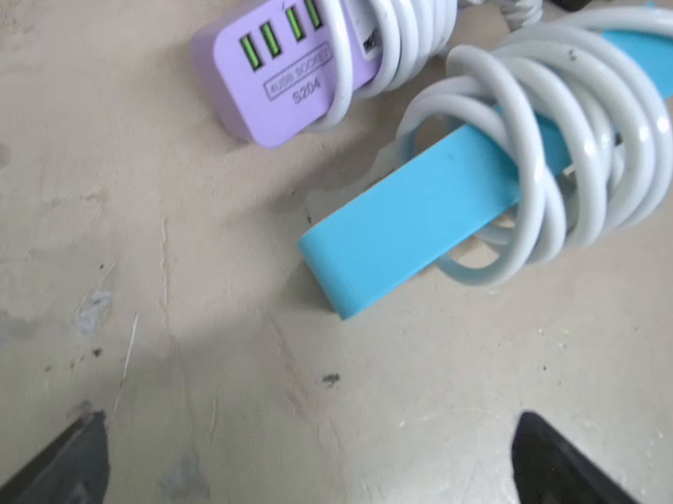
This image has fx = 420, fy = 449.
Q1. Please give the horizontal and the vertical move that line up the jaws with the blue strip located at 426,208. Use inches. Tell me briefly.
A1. Roughly 1.5 inches to the right and 0.8 inches up.

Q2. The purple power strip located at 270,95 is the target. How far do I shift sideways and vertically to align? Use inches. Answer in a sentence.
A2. That's 0.6 inches to the left and 1.8 inches up.

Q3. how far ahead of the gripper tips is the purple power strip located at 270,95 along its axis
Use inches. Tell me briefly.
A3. Approx. 3.9 inches.

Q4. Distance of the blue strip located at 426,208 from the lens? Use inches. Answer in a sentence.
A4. The camera is 5.6 inches from the blue strip located at 426,208.

